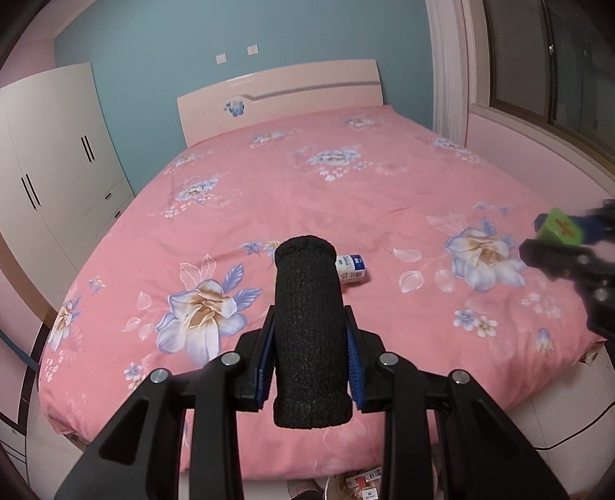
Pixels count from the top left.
distance from the black foam cylinder at (x=308, y=323) to the pale headboard at (x=278, y=98) is roughly eighty-three inches
The real-world distance between the spot at pixel (x=432, y=88) and the spot at pixel (x=318, y=150) is approximately sixty-five inches.
Checking the spot at pixel (x=318, y=150) against the black foam cylinder at (x=308, y=323), the farther from the camera turns out to be the spot at pixel (x=318, y=150).
Checking the pale headboard at (x=278, y=98) against the spot at pixel (x=243, y=295), the one with less depth is the spot at pixel (x=243, y=295).
